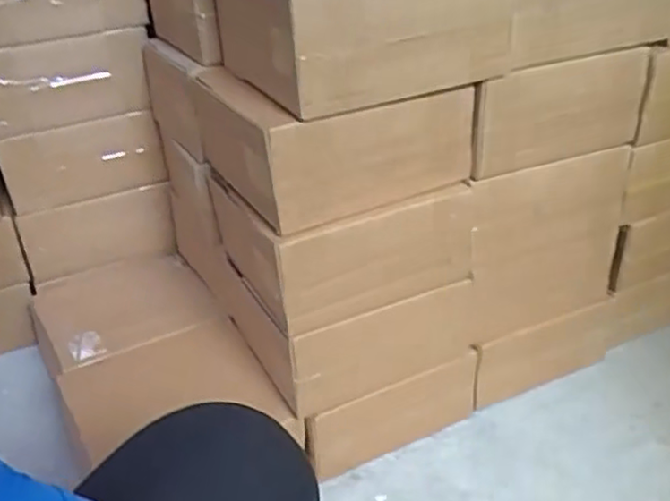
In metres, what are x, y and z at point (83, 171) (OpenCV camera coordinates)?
(-0.404, -0.128, 1.105)

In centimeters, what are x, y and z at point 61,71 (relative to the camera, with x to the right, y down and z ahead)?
(-41.6, -27.3, 104.3)

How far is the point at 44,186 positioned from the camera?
3.602 feet

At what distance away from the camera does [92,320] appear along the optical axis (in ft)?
3.516

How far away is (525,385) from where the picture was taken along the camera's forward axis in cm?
103.5

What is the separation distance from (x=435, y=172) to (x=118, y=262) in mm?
569

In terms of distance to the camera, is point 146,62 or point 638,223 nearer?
point 638,223

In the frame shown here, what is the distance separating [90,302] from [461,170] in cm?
63.7

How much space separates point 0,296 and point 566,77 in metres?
0.939

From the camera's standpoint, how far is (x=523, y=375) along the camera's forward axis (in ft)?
3.356

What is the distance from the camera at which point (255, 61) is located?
780 mm

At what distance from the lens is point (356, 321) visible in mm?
826

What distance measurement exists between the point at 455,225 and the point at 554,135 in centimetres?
16.2

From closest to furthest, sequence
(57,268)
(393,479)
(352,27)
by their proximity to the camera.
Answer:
(352,27) < (393,479) < (57,268)

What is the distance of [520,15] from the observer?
721mm

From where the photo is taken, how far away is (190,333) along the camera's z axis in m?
1.000

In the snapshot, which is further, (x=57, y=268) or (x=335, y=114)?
(x=57, y=268)

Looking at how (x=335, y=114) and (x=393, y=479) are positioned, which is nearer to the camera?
(x=335, y=114)

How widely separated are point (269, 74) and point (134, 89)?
41.3 cm

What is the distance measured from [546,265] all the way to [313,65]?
1.499 ft

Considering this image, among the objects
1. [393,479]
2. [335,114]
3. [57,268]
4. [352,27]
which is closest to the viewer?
[352,27]

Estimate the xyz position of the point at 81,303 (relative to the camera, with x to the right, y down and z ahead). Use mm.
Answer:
(-408, 86, 1107)

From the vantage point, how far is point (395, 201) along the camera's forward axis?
0.783 meters
